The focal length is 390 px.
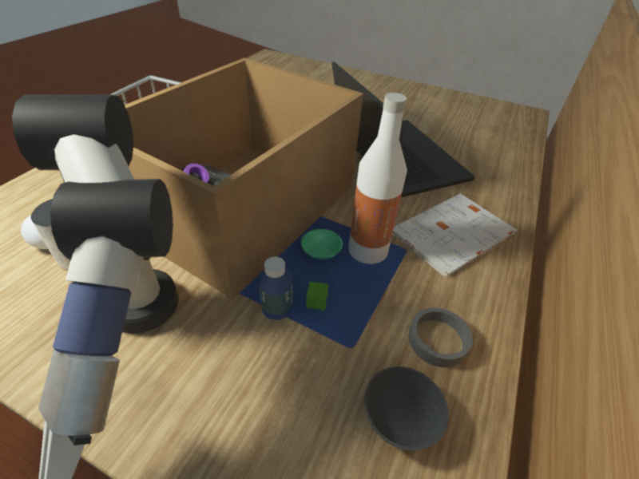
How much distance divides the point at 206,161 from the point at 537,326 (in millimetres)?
745

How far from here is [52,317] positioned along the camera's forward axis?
2.009 ft

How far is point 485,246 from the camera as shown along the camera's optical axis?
0.760 meters

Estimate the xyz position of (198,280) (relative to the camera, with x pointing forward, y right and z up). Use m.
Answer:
(0.679, -0.211, -0.072)

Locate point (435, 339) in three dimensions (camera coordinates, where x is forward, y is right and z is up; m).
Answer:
(0.613, 0.183, -0.158)

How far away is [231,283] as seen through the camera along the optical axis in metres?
0.628

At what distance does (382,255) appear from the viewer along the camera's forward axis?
721 millimetres

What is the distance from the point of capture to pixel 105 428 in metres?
0.496

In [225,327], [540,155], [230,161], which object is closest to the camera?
[225,327]

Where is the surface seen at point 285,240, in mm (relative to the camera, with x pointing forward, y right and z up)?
(729, -63, -2)

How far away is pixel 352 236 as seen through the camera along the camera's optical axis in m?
0.712

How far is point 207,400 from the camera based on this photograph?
528 millimetres

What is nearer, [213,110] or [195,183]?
[195,183]

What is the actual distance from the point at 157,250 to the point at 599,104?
2.972 feet

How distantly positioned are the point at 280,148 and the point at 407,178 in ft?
1.374

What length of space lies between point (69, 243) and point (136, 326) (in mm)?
245

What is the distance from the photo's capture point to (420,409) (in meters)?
0.528

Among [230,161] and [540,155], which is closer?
[230,161]

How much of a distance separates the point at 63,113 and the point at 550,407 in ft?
2.219

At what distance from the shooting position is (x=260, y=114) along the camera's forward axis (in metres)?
0.919

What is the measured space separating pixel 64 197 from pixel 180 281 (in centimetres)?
32.5

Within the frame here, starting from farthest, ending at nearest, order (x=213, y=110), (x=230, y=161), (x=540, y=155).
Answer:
(x=540, y=155), (x=230, y=161), (x=213, y=110)

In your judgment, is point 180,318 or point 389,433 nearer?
point 389,433
